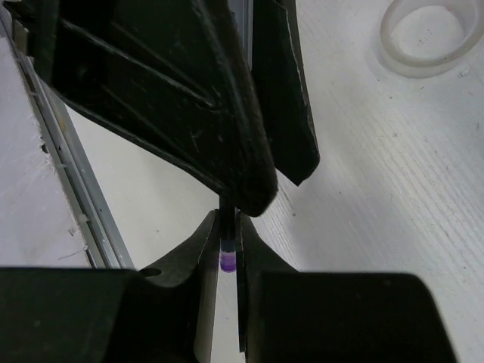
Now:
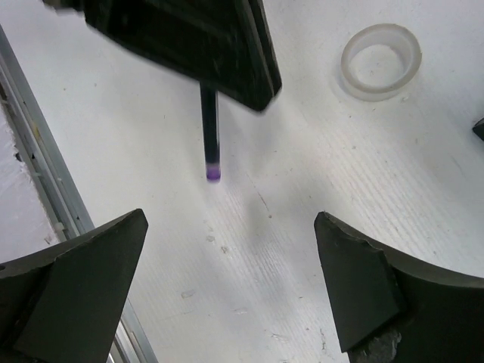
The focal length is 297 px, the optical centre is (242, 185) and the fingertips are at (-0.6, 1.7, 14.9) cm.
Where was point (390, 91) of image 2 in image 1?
[444, 64]
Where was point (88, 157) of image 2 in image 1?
[109, 149]
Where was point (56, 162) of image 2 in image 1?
[79, 154]
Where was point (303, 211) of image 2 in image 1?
[331, 208]
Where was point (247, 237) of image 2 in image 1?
[268, 237]
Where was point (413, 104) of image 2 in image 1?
[475, 79]
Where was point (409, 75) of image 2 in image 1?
[471, 42]
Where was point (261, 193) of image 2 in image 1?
[284, 189]
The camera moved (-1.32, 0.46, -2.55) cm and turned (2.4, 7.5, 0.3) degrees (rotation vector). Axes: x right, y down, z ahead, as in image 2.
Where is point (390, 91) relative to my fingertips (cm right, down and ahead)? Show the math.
Same point in image 1: (444, 64)
Lens distortion: small
Without the rotation = (444, 64) rotated by (-2.4, -7.5, -0.3) degrees = (388, 86)
Disparity in y = 86 - 91 = -5 px, too small to triangulate
Estimated depth ≈ 21.5 cm
Right of the camera ≈ 10.9 cm
Down from the camera ≈ -6.9 cm
Offset = (right, down, depth) - fingertips = (10.9, -6.9, 21.5) - (-0.6, 1.7, 14.9) = (11.5, -8.6, 6.6) cm
Between the fingers? no
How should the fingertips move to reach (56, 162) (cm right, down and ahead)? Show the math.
Same point in image 1: (79, 154)
Lens distortion: small
Without the rotation = (79, 154) rotated by (-2.4, -7.5, -0.3) degrees = (25, 165)
Disparity in x = 25 - 56 = -31 px
Pixels from centre = 25 - 242 = -217 px
Depth = (focal length · move right - pixels from centre · move ahead) / disparity = (297 · (-1.32) - (-217) · (-2.55)) / (-31) = (-392.04 - 553.35) / (-31) = -945.39 / (-31) = 30.5 cm
Right of the camera ≈ -19.3 cm
Down from the camera ≈ -2.5 cm
Offset = (right, down, depth) - fingertips = (-19.3, -2.5, 30.5) - (-0.6, 1.7, 14.9) = (-18.7, -4.2, 15.6) cm
Between the fingers? no
